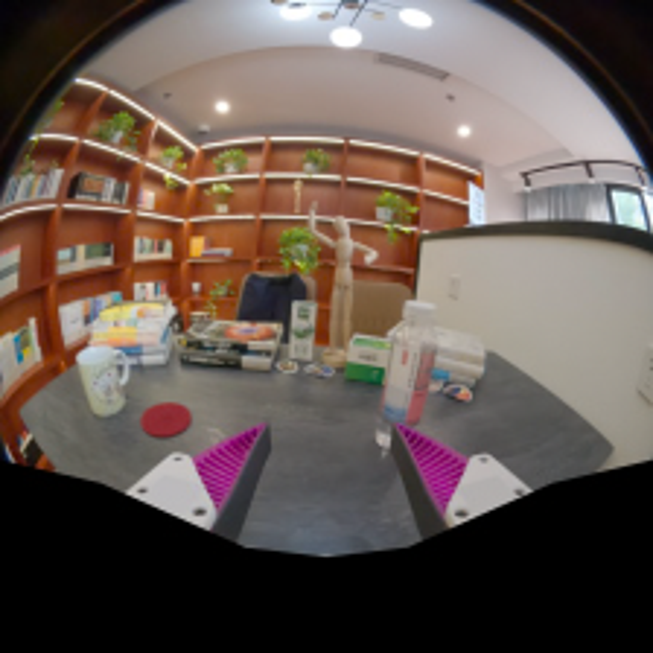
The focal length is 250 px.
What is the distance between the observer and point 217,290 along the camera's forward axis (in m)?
2.51

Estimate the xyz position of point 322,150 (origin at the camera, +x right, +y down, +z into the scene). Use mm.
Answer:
(-63, -1821, 2195)

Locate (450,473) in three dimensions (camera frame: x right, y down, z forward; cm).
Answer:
(5.1, 6.2, 8.4)

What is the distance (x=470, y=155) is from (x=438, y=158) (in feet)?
1.40

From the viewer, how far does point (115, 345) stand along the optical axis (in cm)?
42.6

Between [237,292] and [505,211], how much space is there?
3134mm

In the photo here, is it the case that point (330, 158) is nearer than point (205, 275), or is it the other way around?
point (330, 158)

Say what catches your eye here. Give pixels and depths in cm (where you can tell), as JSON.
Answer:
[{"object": "grey table", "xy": [322, 424], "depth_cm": 36.0}, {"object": "clear plastic bottle", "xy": [409, 374]}, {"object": "green box", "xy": [365, 357], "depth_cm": 48.7}, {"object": "white cup", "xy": [106, 383]}, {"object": "white partition", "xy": [555, 322]}, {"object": "red round coaster", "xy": [167, 421], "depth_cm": 30.5}]

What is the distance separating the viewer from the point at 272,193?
7.550ft

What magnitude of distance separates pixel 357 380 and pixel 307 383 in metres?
0.10

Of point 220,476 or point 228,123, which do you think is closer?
point 220,476

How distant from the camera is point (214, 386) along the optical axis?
0.43 meters

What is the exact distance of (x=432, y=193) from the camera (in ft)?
7.17

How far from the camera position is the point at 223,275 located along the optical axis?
2541mm

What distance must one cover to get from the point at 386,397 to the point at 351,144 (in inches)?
102.56

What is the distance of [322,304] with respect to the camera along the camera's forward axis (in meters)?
2.58

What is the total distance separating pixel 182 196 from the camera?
2.19 metres

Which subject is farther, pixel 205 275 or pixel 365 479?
pixel 205 275
